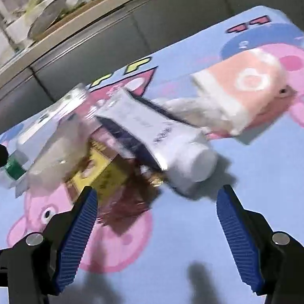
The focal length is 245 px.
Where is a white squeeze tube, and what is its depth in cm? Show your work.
Position in the image: (153, 134)
Opposite edges: (138, 161), (175, 116)
Apparent span = sqrt((175 - 138)**2 + (161 - 116)**2) = 58 px
Actual span ~ 4.9 cm
Depth = focal length * actual span / apparent span = 245 * 4.9 / 58 = 20.7 cm
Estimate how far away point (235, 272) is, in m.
0.146
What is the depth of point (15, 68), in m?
0.716
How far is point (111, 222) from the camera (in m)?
0.227
